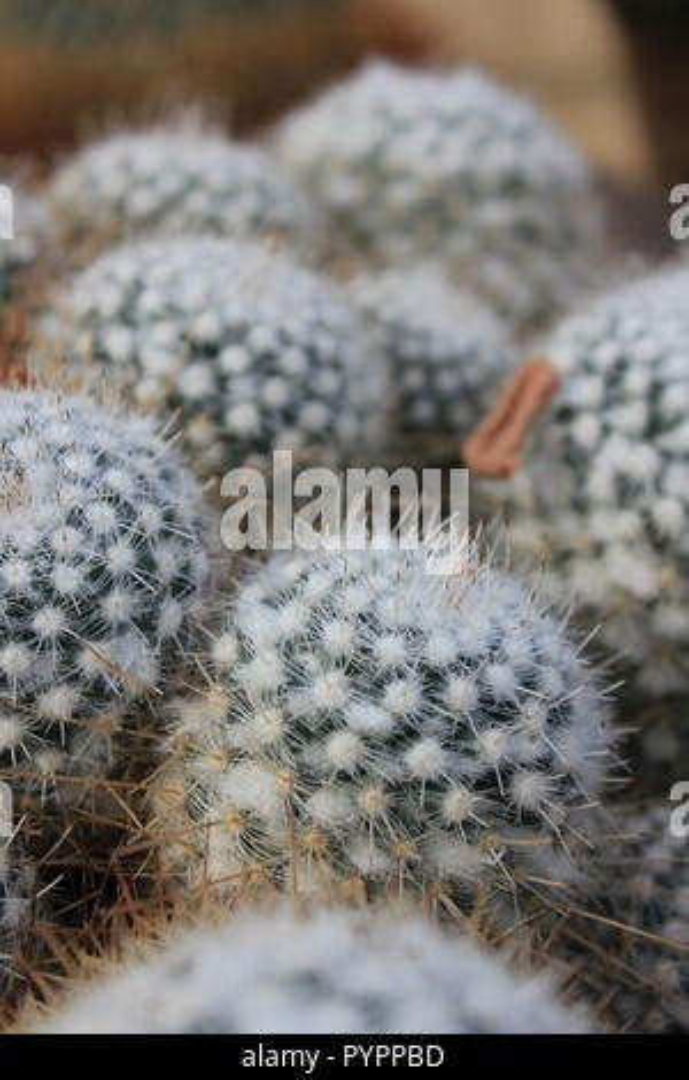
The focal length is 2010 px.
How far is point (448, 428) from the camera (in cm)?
40.8
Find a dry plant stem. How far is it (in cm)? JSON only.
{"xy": [511, 421], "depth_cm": 36.1}
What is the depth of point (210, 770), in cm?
28.8
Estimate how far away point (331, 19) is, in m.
0.59
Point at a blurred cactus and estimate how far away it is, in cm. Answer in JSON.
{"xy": [451, 182], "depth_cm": 44.6}
